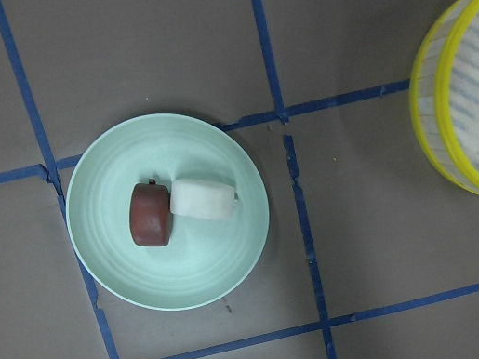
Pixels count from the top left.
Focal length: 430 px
1. How broad is the plate near (208, 256)?
That'd be about 20 cm.
2. Please tell me the depth of the plate near (208, 256) as seen from the camera.
Depth: 46 cm.
